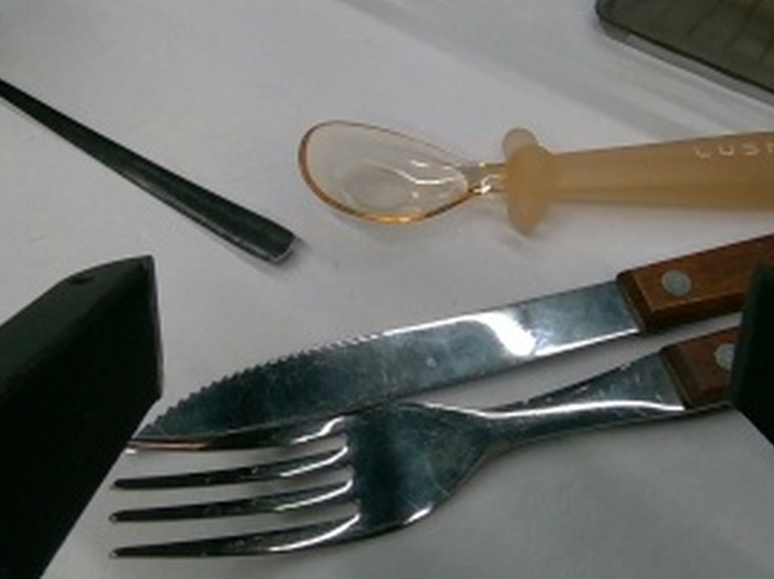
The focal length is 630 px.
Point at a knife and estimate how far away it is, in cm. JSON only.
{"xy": [354, 374], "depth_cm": 12.9}
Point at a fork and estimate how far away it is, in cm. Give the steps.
Location: (414, 448)
Edge pixels: (405, 405), (424, 515)
Apparent size = √((424 - 405)² + (515 - 405)²) = 112 px
True size ≈ 2.0 cm
Depth = focal length · true size / apparent size = 630 · 2.0 / 112 = 11.2 cm
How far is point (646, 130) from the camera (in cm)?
16.7
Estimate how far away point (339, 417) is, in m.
0.12
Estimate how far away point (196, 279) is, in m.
0.15
